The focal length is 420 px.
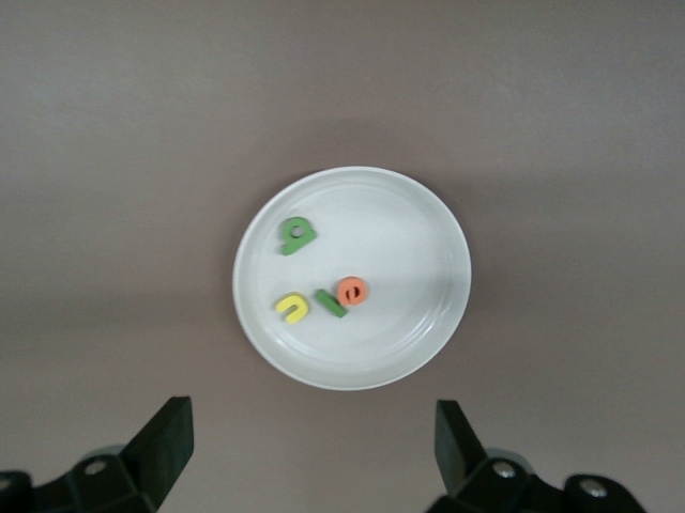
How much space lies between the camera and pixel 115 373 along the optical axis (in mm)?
375

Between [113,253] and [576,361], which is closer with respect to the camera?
[113,253]

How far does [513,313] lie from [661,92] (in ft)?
0.741

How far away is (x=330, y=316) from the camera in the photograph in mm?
375

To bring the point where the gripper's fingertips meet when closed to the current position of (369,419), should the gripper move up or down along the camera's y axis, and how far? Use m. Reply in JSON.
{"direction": "down", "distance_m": 0.101}

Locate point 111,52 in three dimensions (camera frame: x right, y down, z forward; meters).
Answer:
(-0.173, -0.153, 0.305)

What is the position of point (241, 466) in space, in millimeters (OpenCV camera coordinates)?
(-104, 209, 413)

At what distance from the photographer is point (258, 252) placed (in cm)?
34.4

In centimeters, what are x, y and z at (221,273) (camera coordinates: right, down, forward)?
(-10.7, 1.3, 35.8)

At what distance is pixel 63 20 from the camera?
29.8 cm

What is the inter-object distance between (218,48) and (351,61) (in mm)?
101

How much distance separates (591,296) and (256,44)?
372 mm

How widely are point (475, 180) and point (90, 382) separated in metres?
0.390

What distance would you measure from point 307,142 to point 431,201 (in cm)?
11.1

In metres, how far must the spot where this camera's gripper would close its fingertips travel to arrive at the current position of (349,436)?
0.278

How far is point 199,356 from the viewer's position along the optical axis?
1.240 feet

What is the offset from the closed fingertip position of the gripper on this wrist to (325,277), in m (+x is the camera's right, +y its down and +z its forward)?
(-0.006, -0.043, 0.200)

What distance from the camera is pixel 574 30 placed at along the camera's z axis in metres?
0.328

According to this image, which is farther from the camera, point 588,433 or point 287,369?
point 588,433

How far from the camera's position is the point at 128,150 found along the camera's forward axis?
32.4 centimetres

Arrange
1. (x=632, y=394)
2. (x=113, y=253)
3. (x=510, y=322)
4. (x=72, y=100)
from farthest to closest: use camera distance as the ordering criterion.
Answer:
(x=632, y=394) → (x=510, y=322) → (x=113, y=253) → (x=72, y=100)

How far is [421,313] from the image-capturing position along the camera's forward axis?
0.377m

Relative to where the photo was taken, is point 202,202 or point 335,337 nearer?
point 202,202

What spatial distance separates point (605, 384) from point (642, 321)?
0.244 ft

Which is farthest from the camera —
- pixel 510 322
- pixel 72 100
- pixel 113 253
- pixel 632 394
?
pixel 632 394

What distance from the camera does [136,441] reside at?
11.8cm

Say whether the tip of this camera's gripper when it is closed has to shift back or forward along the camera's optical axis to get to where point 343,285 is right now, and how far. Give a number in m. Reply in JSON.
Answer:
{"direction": "forward", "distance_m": 0.199}
